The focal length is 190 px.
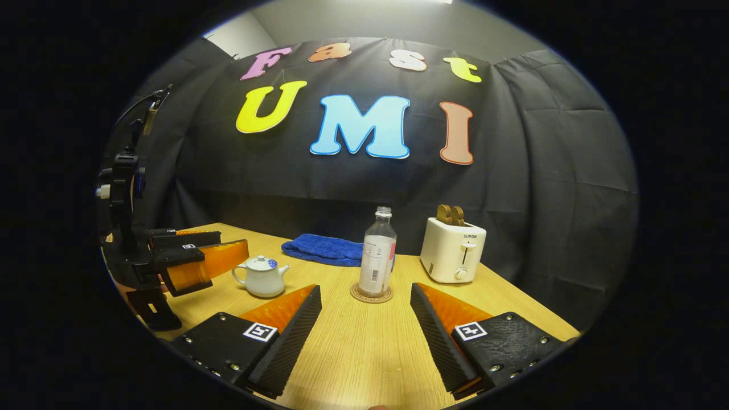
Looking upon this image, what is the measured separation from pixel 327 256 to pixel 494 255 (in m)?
0.651

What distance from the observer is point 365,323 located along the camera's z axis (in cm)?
23.8

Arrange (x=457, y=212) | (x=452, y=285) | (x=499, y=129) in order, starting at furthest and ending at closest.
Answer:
1. (x=499, y=129)
2. (x=457, y=212)
3. (x=452, y=285)

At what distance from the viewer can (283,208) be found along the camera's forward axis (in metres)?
0.614

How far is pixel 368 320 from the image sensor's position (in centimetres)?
24.5

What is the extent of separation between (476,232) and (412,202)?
27.0 centimetres

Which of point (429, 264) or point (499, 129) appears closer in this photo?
point (429, 264)

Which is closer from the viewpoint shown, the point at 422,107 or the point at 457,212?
the point at 457,212

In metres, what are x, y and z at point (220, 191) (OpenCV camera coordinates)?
(-0.654, -0.092, 0.619)

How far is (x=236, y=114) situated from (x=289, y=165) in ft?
1.554

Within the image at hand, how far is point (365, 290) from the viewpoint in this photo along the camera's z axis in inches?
12.62

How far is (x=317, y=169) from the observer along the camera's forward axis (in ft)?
1.945

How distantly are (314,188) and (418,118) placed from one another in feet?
1.571

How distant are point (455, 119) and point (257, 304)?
0.875m

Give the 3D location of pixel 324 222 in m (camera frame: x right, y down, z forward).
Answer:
(-0.142, 0.050, 0.611)

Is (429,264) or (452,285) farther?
(429,264)

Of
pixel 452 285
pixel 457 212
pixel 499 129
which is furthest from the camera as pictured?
pixel 499 129

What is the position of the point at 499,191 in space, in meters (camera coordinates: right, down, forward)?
(0.537, -0.084, 0.579)

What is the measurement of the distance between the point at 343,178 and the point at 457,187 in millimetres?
404

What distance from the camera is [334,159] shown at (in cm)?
58.8

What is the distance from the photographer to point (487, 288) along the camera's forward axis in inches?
13.39

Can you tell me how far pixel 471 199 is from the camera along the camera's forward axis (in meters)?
0.590

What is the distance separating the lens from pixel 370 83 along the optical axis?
0.571 m
